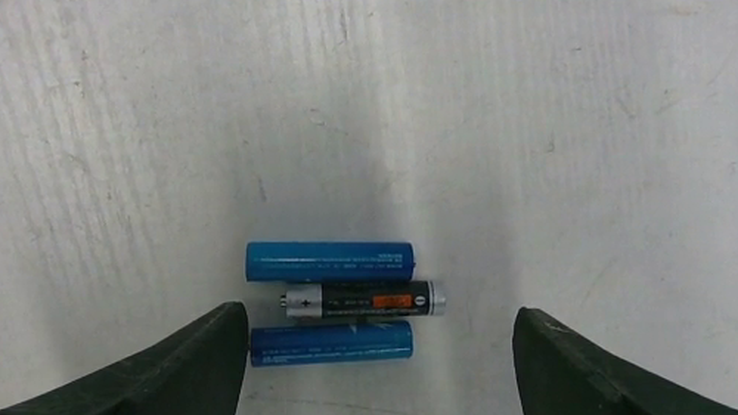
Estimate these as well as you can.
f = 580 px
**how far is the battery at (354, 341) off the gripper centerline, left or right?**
Around 0.6 cm to the left.

